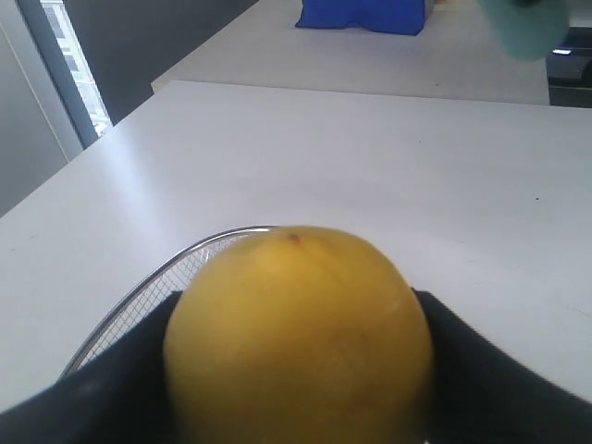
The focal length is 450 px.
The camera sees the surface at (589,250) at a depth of four hundred forty-two millimetres.
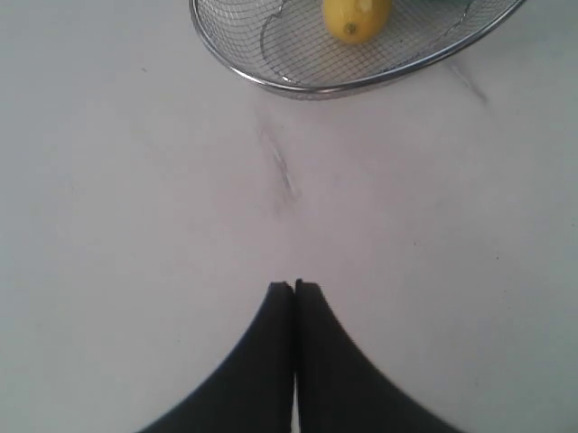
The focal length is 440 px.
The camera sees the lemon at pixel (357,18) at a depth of three hundred fifty-five millimetres.
